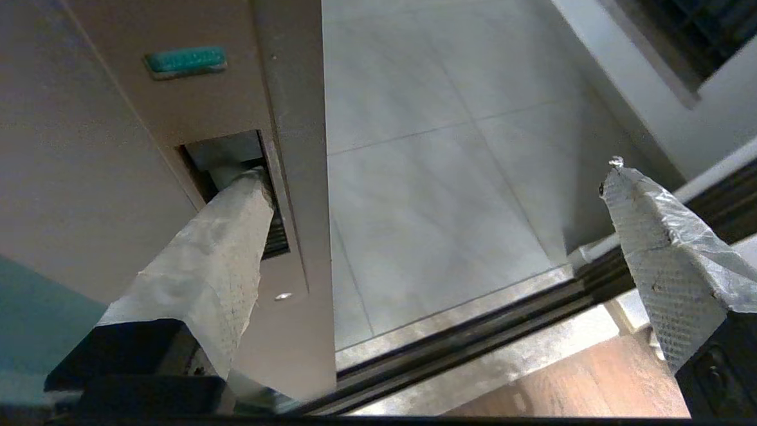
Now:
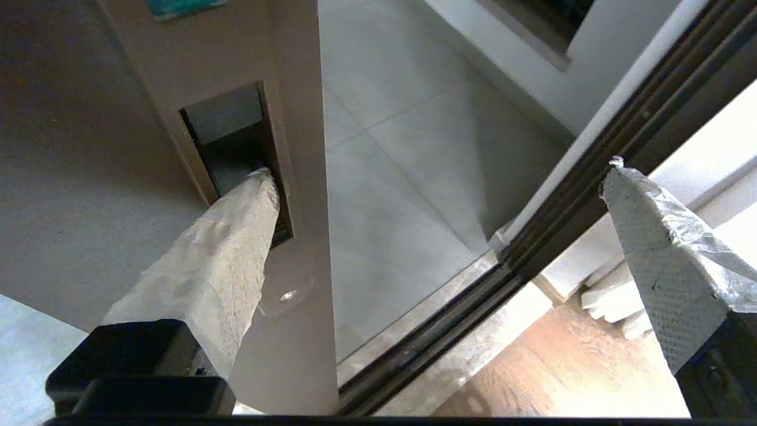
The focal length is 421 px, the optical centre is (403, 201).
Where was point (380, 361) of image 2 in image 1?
[441, 335]
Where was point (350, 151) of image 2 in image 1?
[454, 137]
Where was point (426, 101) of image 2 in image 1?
[536, 107]
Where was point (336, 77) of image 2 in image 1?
[455, 66]
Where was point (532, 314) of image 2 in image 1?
[597, 336]
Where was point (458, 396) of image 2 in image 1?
[507, 389]
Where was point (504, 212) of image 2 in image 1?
[592, 232]
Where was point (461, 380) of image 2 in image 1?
[513, 375]
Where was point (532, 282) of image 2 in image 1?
[603, 305]
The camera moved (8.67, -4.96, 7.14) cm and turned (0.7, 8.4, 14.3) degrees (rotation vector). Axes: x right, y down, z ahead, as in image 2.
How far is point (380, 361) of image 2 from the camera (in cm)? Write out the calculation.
Same point in image 1: (441, 335)
Lens distortion: small
Corrected for the turn = (441, 335) rotated by (-0.7, -8.4, -14.3) degrees = (412, 334)
Parallax in x = 412 - 380 = 32 px
Pixels from centre = 412 - 403 = 9 px
Depth = (focal length · move right - pixels from centre · move ahead) / parallax = (421 · 8.67 - 9 · 7.14) / 32 = (3650.07 - 64.26) / 32 = 3585.81 / 32 = 112.1 cm
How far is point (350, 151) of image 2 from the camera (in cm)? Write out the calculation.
Same point in image 1: (454, 137)
Lens distortion: small
Corrected for the turn = (454, 137) rotated by (-0.7, -8.4, -14.3) degrees = (376, 140)
Parallax in x = 376 - 350 = 26 px
Pixels from centre = 376 - 403 = -27 px
Depth = (focal length · move right - pixels from centre · move ahead) / parallax = (421 · 8.67 - (-27) · 7.14) / 26 = (3650.07 - (-192.78)) / 26 = 3842.85 / 26 = 147.8 cm
